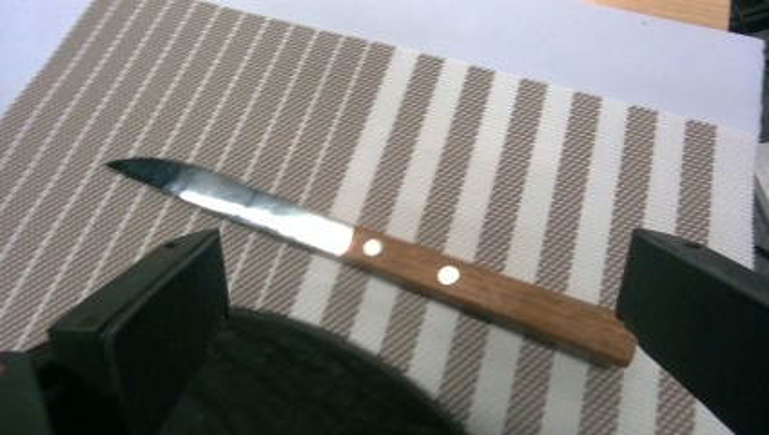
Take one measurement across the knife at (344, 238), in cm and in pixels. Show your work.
Real size ≈ 19.6 cm
Edge pixels: (132, 159), (633, 346)
Size in the image = √((633 − 132)² + (346 − 159)²) = 535 px
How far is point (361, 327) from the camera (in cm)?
13.6
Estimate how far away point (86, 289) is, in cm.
14.4
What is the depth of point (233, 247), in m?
0.147
